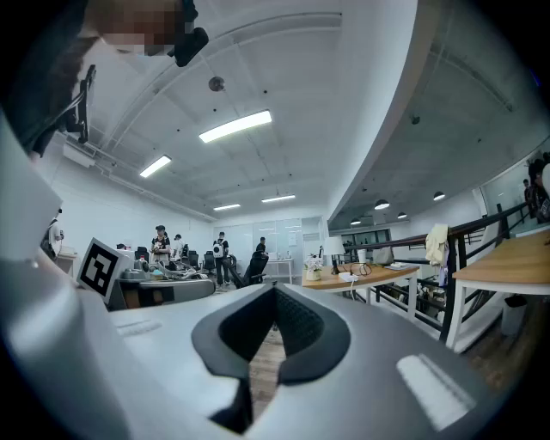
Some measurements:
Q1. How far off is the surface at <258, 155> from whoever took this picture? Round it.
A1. 3.48 m

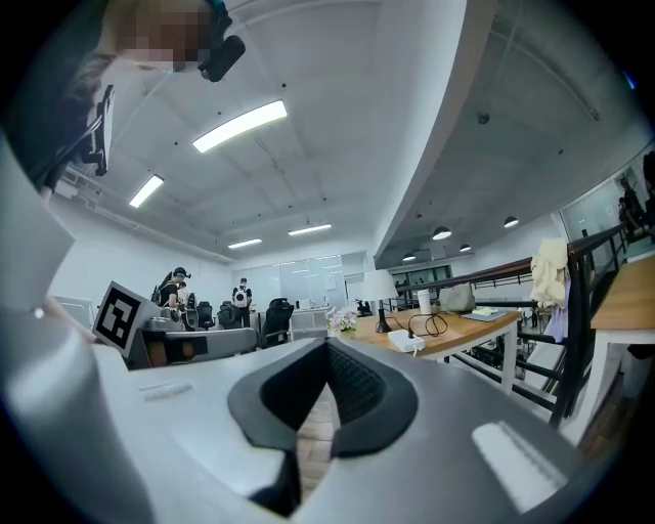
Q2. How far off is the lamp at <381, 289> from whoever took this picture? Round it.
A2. 0.80 m

